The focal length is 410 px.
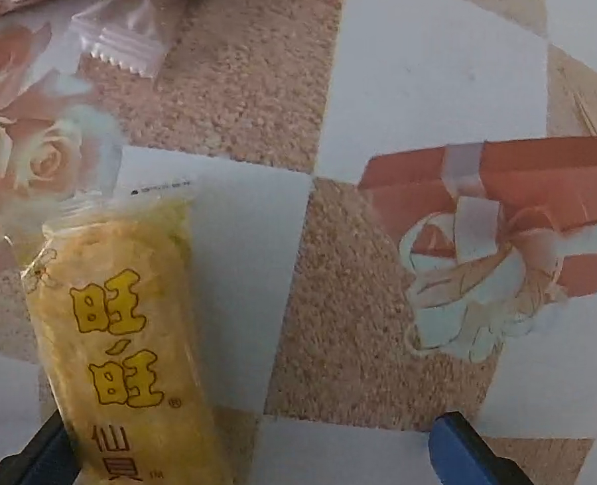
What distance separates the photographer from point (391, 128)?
13.8 centimetres

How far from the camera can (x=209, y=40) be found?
0.13 meters

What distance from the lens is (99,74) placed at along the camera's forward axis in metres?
0.13

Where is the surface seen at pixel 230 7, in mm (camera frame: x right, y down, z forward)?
(-22, -85, 128)

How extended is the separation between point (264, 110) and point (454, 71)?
7.4cm

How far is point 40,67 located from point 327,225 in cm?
12.3

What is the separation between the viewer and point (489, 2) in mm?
136

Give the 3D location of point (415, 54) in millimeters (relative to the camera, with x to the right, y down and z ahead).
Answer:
(44, -71, 137)

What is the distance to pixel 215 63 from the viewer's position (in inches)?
5.15

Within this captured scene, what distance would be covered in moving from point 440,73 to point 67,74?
0.14m

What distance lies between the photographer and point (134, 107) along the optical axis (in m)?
0.13

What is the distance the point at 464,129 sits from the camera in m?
0.14

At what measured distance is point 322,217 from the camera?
5.49 inches

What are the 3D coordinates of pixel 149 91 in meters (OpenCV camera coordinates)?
(-0.050, -0.054, 0.129)

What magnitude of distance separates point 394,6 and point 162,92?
9.1 cm

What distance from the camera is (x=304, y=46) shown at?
0.435 ft
